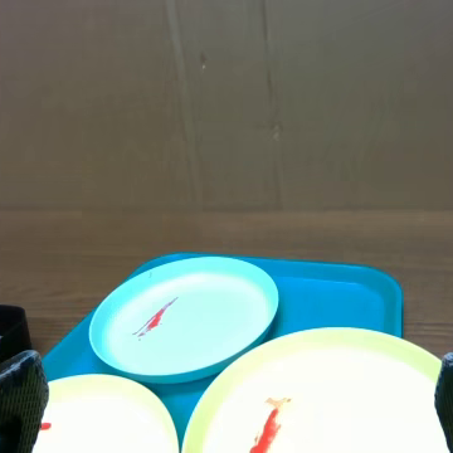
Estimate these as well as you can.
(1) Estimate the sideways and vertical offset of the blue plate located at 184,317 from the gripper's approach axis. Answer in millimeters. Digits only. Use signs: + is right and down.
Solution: (-58, 188)
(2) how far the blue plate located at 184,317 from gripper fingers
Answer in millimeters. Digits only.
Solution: 333
